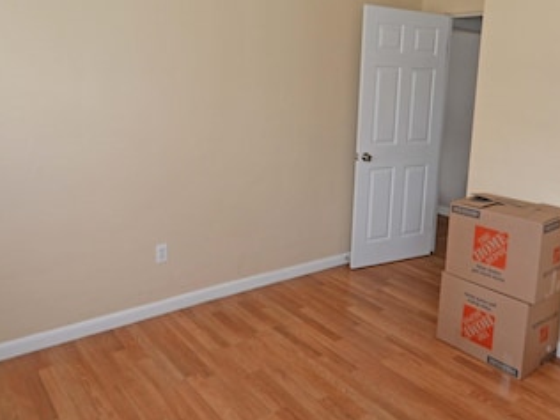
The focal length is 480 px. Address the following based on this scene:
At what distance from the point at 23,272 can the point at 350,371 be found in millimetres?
1808

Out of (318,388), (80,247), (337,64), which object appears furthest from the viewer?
(337,64)

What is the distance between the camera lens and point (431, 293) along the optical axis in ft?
11.5

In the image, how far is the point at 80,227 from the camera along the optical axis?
2.93 m

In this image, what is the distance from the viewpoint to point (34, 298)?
2897mm

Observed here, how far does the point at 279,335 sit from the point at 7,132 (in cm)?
182

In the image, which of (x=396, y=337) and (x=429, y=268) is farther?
(x=429, y=268)

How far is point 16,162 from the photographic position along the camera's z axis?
2.68 meters

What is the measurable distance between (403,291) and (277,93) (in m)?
1.72

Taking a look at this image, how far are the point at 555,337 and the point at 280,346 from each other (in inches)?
61.9

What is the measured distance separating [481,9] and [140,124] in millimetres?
2679

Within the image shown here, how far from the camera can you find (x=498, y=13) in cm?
266

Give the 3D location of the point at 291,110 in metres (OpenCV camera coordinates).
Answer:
(0.11, -0.74, 3.50)

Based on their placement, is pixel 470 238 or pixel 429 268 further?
pixel 429 268

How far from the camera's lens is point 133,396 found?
99.8 inches

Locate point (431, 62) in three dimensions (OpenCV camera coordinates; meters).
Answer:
(1.28, -1.23, 3.78)

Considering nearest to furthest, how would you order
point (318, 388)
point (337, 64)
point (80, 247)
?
point (318, 388), point (80, 247), point (337, 64)

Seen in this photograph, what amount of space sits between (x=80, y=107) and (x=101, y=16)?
0.50 metres

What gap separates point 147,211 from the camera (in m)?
3.11

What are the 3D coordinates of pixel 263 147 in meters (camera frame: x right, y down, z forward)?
(-0.09, -0.45, 3.45)

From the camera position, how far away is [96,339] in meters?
3.05

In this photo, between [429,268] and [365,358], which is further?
[429,268]

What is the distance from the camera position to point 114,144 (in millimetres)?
2907
